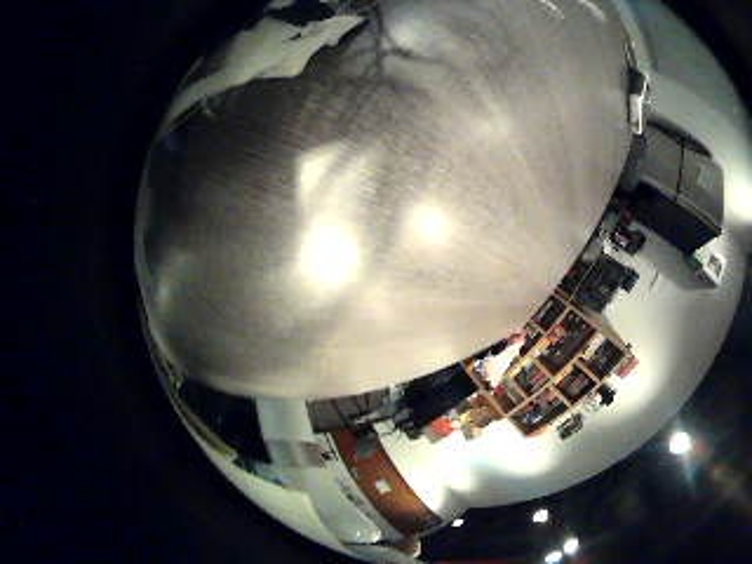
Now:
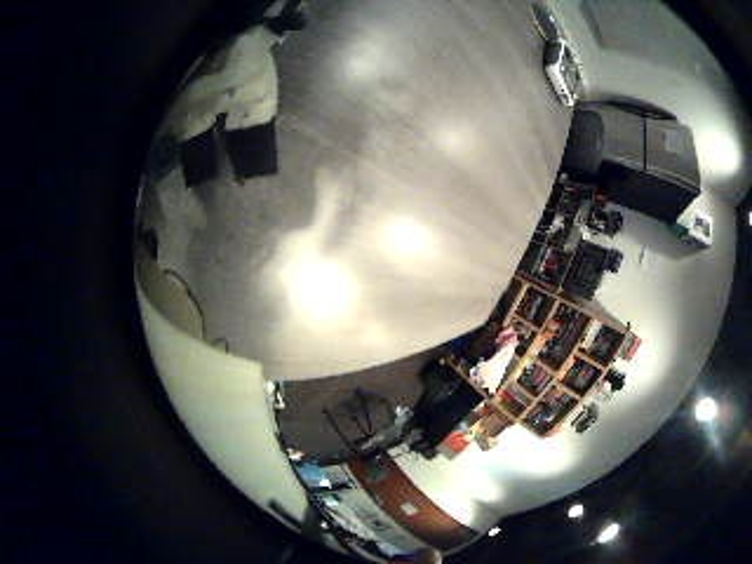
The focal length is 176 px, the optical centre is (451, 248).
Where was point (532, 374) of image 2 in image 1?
[529, 374]
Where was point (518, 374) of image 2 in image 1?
[516, 372]
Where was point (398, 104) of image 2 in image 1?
[560, 114]
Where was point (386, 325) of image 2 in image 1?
[467, 334]
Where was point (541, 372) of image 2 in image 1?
[539, 373]
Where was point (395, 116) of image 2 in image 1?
[556, 126]
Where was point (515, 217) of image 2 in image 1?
[580, 234]
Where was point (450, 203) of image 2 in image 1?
[556, 222]
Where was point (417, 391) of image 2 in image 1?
hidden
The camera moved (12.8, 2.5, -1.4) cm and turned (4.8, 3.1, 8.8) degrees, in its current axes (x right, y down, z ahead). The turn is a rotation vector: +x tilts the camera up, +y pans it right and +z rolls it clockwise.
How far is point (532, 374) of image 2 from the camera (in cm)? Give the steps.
In image 1: (529, 374)
Lens distortion: too large to triangulate
Depth ~ 154.9 cm
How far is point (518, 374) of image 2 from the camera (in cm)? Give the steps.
In image 1: (516, 372)
Lens distortion: too large to triangulate
Depth ~ 158.7 cm
